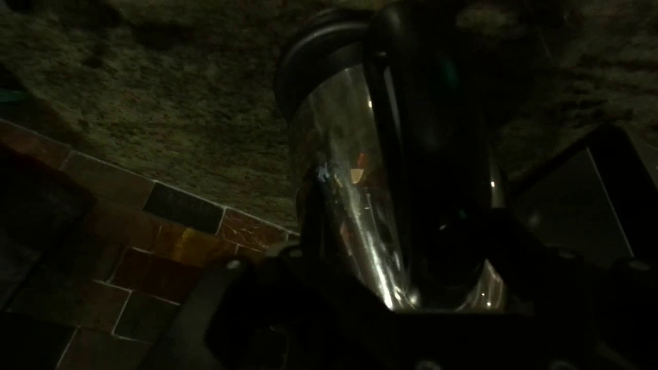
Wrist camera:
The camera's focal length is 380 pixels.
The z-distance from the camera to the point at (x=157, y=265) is 44.9cm.
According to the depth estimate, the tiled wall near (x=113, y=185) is 46.8cm from the camera.
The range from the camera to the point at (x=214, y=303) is 9.5cm.
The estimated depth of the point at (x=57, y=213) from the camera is 40.8cm.
